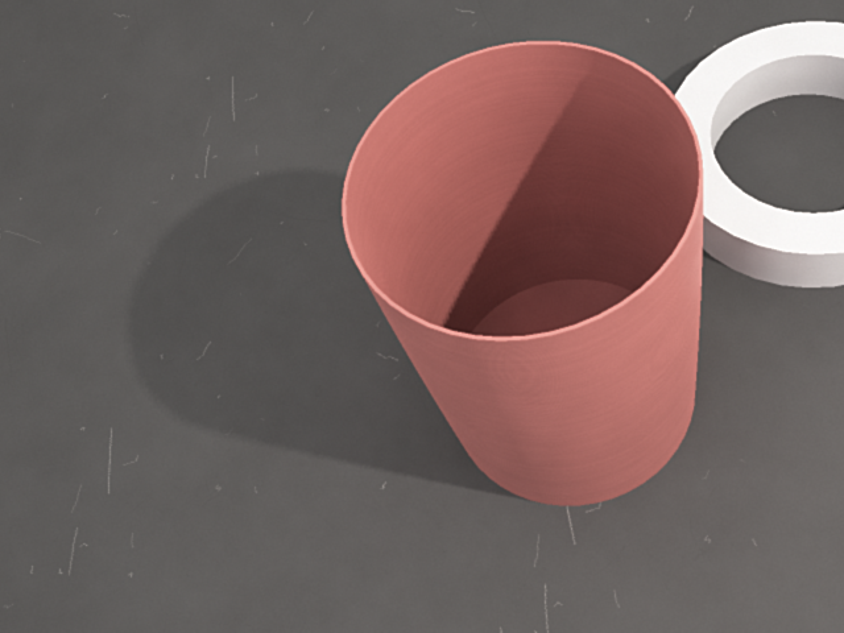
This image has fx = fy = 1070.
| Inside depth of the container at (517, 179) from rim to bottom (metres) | 0.129 |
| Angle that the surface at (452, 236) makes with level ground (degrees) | 88 |
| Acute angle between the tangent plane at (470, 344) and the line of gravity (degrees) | 0 |
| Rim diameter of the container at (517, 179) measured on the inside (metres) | 0.095 |
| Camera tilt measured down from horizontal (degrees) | 58 |
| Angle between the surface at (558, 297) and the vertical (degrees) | 90 |
